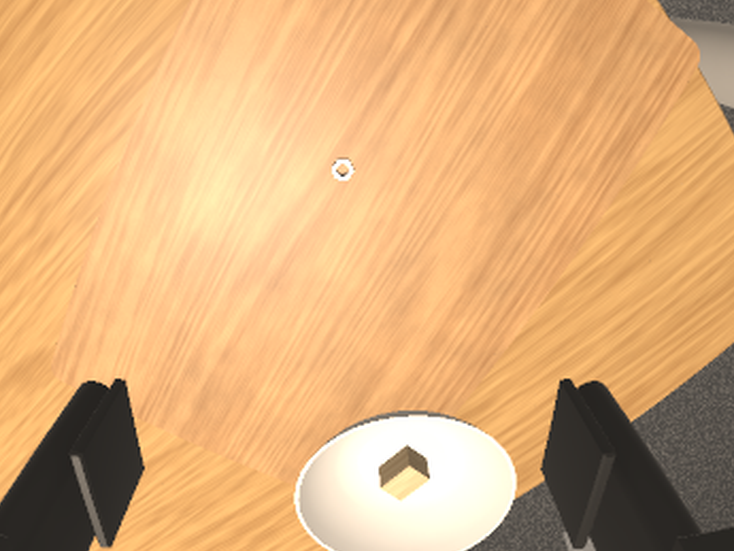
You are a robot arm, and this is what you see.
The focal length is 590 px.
The scene depth at the bowl at [424, 518] is 508 millimetres.
The actual distance between the block at [403, 473] and the bowl at [424, 518] is close to 77 millimetres.
From the look of it, the block at [403, 473] is 465 millimetres from the camera.
The range from the camera to pixel [435, 67] is 361 millimetres.
Looking at pixel [654, 290] and pixel [243, 52], the one further back is pixel [654, 290].
From the lens, pixel [290, 84] is about 362 millimetres away.
Pixel [435, 67] lies at a distance from pixel [290, 84] of about 93 millimetres.
The camera is separated from pixel [720, 13] by 1148 millimetres.
